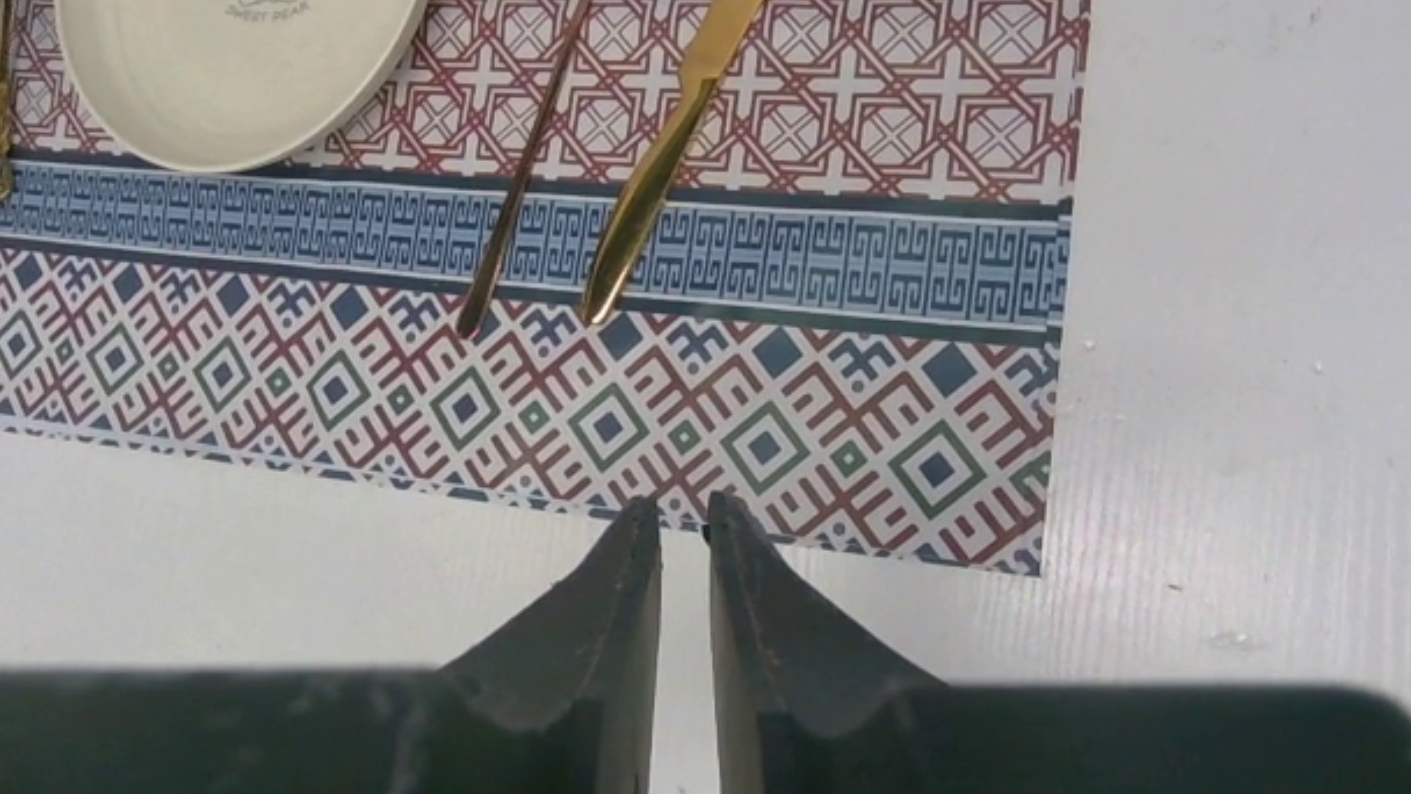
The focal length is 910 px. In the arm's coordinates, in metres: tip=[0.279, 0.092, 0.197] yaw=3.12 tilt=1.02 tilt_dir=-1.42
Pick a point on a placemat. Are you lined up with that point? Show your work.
Placemat: at (836, 335)
Spot straight below the gripper: (824, 511)
Offset right in the image ~ 0.006 m
Offset up in the image ~ 0.064 m
Image right, in the arm's axes = (cos(yaw), sin(yaw)) = (cos(3.12), sin(3.12)) = (-1.000, 0.022)
Image up, in the arm's axes = (-sin(yaw), cos(yaw)) = (-0.022, -1.000)
Move = offset right * image right + offset up * image up = 0.006 * (-1.000, 0.022) + 0.064 * (-0.022, -1.000) = (-0.007, -0.064) m
Goal = tip + move = (0.279, 0.092) + (-0.007, -0.064) = (0.272, 0.028) m
Length of the move = sqrt((-0.007)**2 + (-0.064)**2) = 0.064 m
Lined up (within 0.02 m)? 0.064 >= 0.02, so no
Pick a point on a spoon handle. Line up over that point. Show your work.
Spoon handle: at (490, 268)
Spot straight below the gripper: (824, 511)
Offset right in the image ~ -0.134 m
Offset up in the image ~ 0.098 m
Image right, in the arm's axes = (cos(yaw), sin(yaw)) = (cos(3.12), sin(3.12)) = (-1.000, 0.022)
Image up, in the arm's axes = (-sin(yaw), cos(yaw)) = (-0.022, -1.000)
Move = offset right * image right + offset up * image up = -0.134 * (-1.000, 0.022) + 0.098 * (-0.022, -1.000) = (0.132, -0.101) m
Goal = tip + move = (0.279, 0.092) + (0.132, -0.101) = (0.411, -0.009) m
Length of the move = sqrt(0.132**2 + (-0.101)**2) = 0.166 m
Lined up already (within 0.02 m)? 0.166 >= 0.02, so no
